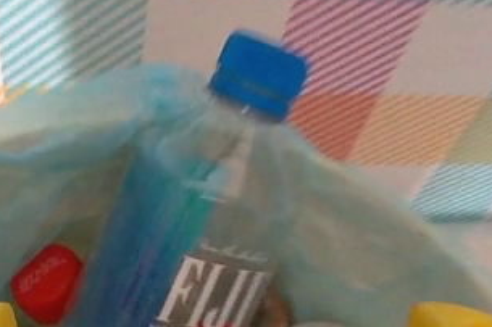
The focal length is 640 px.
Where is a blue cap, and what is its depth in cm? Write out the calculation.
Position in the image: (260, 74)
Edges: (220, 56), (299, 92)
Size in the image = √((299 − 220)² + (92 − 56)²) = 87 px
Actual size ≈ 2.9 cm
Distance from the camera = focal length × actual size ÷ size in the image = 640 × 2.9 ÷ 87 = 21.3 cm
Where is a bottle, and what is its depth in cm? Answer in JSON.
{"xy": [178, 271], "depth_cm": 20.3}
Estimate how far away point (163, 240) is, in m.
0.21
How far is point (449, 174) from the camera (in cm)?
55.8
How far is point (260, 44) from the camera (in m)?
0.21
